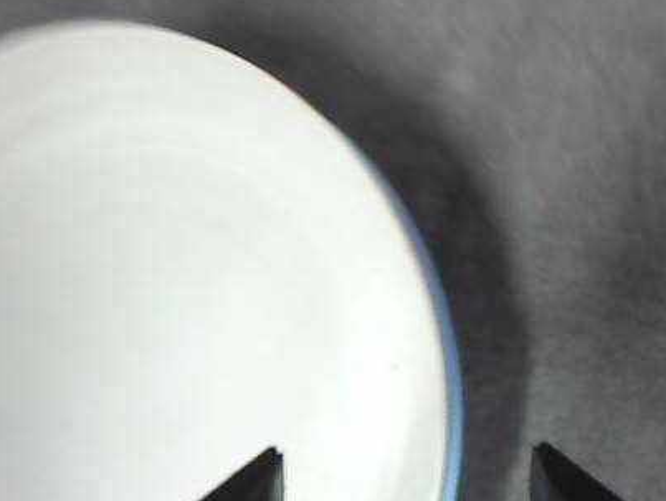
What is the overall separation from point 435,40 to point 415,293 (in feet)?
0.266

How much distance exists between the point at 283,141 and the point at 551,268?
80 millimetres

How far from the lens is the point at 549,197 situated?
0.642ft

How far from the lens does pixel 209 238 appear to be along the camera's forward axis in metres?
0.228

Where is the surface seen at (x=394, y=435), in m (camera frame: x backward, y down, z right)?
(-0.190, 0.048, 0.016)

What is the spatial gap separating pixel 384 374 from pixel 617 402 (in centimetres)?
6.0

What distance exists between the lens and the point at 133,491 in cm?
22.6

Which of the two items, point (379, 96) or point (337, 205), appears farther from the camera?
point (379, 96)

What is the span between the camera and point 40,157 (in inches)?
9.96

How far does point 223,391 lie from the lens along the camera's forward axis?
218 millimetres

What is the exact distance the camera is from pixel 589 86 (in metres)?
0.197

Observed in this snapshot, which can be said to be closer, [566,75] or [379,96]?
[566,75]

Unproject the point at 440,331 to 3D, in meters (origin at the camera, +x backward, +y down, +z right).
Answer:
(-0.175, 0.019, 0.025)

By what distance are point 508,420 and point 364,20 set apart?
0.413 ft

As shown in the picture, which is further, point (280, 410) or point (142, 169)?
point (142, 169)

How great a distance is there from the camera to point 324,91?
0.759 ft

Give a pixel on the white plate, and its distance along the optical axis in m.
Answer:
(144, 346), 0.232 m

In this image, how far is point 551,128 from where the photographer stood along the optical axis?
19.9 cm
